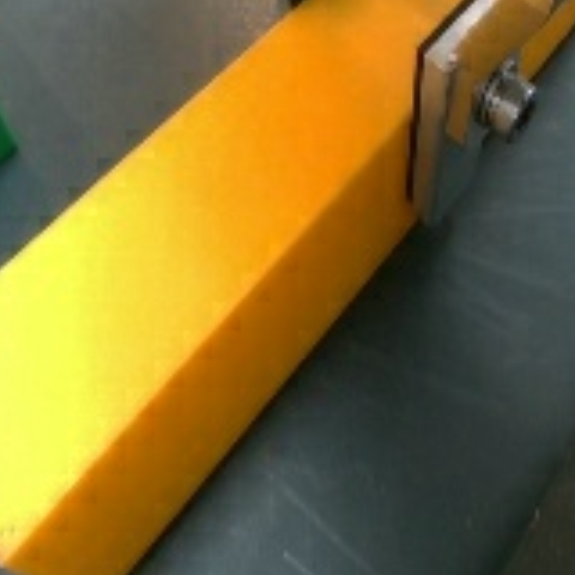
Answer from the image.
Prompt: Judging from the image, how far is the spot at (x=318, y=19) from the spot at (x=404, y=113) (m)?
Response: Around 0.029 m.

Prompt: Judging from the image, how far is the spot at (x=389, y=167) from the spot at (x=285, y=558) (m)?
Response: Around 0.066 m.

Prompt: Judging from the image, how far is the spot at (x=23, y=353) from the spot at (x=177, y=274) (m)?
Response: Around 0.027 m.

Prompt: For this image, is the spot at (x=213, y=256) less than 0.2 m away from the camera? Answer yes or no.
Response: yes

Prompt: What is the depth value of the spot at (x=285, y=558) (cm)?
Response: I'd estimate 12.3 cm.

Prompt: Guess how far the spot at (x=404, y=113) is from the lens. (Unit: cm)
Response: The spot at (x=404, y=113) sits about 11.0 cm away.

